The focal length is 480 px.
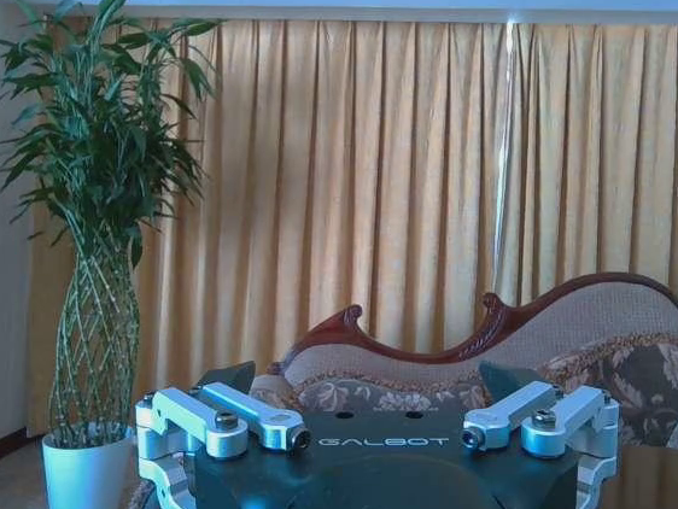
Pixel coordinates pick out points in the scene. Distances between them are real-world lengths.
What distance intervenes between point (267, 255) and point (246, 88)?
90.6 cm

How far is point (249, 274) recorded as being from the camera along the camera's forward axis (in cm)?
257.7

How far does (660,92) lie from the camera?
244.4 centimetres

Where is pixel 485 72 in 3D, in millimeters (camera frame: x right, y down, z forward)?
(767, -950, 2477)

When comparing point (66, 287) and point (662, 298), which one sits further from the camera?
point (66, 287)

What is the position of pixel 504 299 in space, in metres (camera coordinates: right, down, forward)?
(0.855, 0.234, 2.430)

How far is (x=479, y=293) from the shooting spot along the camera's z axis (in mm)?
2475

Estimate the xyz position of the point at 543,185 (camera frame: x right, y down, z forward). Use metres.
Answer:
(1.074, -0.364, 2.476)

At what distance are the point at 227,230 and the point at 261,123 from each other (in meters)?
0.606

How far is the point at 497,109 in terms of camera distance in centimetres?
247.3

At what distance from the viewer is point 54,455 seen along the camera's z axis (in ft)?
5.807

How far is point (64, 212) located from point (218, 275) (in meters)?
0.858

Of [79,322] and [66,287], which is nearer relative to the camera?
[79,322]

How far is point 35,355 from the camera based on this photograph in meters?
2.603

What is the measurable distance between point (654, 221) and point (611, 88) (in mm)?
732

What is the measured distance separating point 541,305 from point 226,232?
1610mm

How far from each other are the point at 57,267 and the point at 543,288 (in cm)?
262.4

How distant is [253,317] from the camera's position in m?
2.580

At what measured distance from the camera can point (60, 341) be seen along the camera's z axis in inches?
71.19

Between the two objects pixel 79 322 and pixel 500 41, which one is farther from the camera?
pixel 500 41

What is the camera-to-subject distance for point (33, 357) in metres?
2.604
